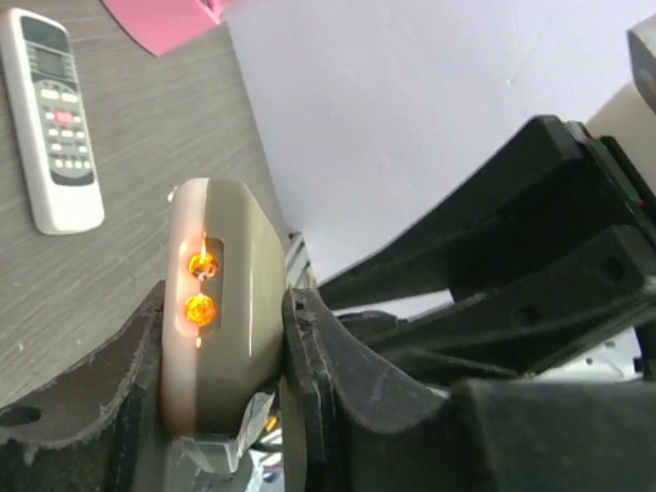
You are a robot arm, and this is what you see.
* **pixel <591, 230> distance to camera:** 23.3 centimetres
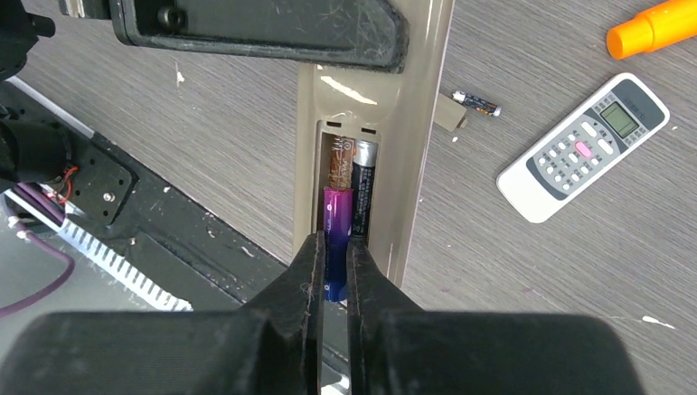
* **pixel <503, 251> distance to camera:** 35.3 centimetres
